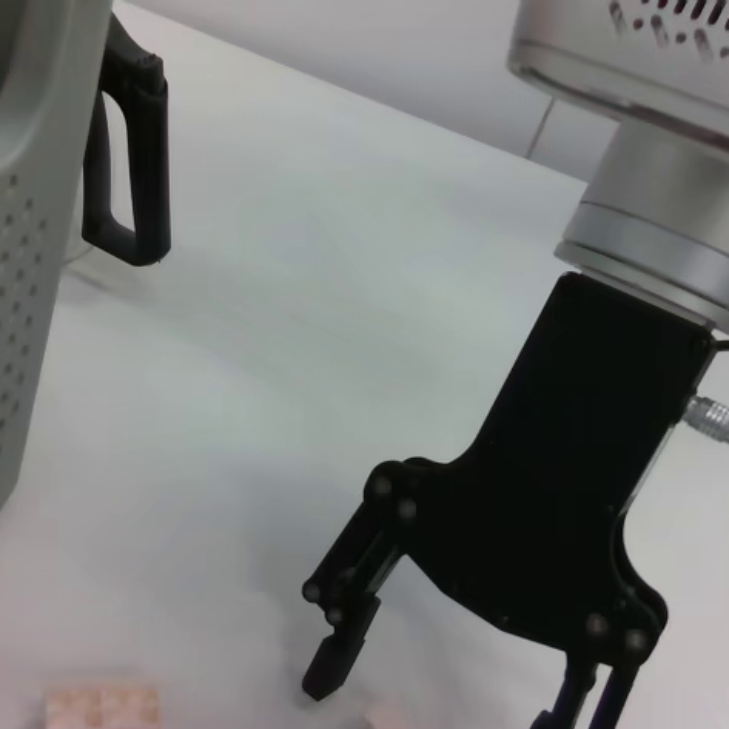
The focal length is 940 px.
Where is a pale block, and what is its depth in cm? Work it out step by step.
Position in the image: (100, 714)
Edges: (43, 709), (159, 709)
Apparent span = 159 − 43 = 116 px
True span ≈ 3.1 cm
Distance = focal length × true span / apparent span = 940 × 3.1 / 116 = 25.1 cm
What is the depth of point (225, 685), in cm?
29.3
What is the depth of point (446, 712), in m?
0.308
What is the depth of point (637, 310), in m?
0.226
